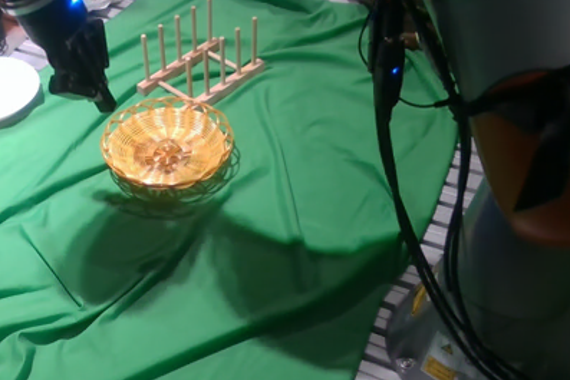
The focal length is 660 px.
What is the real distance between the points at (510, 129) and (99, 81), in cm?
49.3
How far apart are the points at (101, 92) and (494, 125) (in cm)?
47.2
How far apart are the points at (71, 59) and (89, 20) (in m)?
0.08
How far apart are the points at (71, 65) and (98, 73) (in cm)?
6.0
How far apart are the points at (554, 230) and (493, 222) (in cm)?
5.6
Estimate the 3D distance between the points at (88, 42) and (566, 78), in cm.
50.8
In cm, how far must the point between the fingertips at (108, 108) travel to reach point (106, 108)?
1.7
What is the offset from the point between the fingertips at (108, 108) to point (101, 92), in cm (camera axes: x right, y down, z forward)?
-0.5, -1.3, -3.4
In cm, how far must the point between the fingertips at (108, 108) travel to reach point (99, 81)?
4.0
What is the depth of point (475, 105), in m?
0.51
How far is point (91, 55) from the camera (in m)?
0.79
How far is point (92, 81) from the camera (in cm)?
79.4
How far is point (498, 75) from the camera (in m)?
0.49
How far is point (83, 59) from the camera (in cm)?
76.7
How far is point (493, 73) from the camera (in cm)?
49.1
